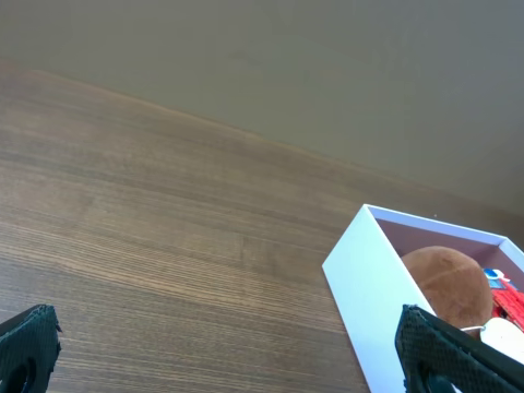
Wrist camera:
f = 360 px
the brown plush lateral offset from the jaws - right by 19.7 cm
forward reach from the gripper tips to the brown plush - 18.3 cm
